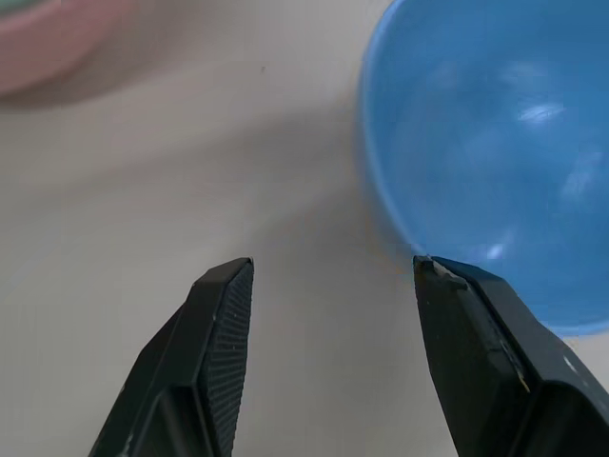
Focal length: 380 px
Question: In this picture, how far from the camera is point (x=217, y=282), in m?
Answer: 0.079

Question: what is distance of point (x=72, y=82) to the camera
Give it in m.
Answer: 0.142

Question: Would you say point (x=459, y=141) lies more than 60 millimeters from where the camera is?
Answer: Yep

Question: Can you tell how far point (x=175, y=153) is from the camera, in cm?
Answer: 14.9

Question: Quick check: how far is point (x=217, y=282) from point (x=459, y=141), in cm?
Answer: 11.8

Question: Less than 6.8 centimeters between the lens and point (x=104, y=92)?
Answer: Nope

